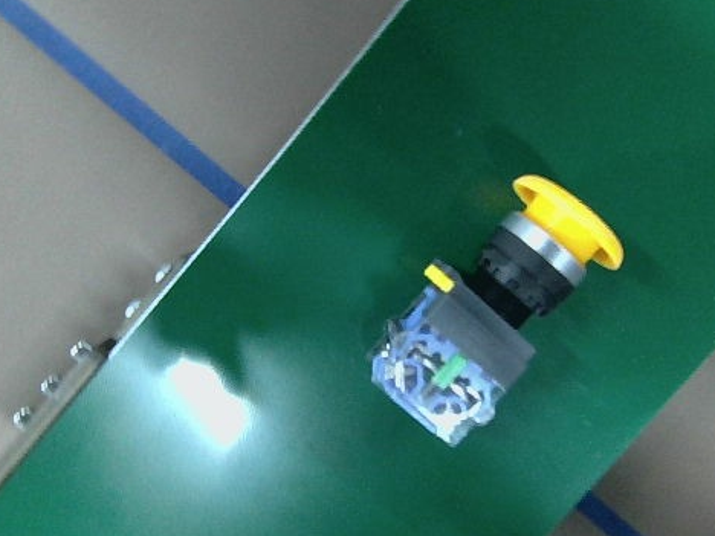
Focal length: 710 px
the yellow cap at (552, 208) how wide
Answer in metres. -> 0.013 metres
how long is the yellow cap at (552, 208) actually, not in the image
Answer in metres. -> Looks like 0.040 metres.
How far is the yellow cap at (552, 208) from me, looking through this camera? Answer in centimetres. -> Close to 20.6 centimetres.
